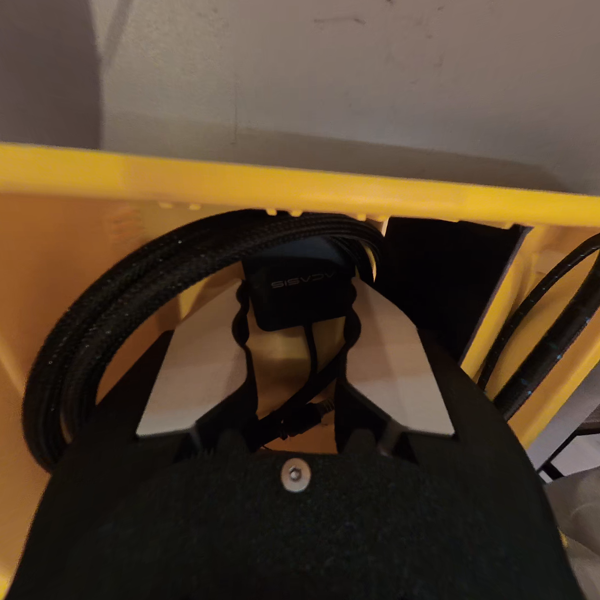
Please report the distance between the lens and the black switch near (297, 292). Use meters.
0.138 m from the camera.
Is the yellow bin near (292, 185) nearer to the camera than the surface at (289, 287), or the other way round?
It's the yellow bin near (292, 185).
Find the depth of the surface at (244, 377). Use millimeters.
Approximately 73 mm.
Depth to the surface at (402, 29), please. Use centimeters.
About 10.8 cm from the camera.
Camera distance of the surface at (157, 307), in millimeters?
Approximately 63 mm.
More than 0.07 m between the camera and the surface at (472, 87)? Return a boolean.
True
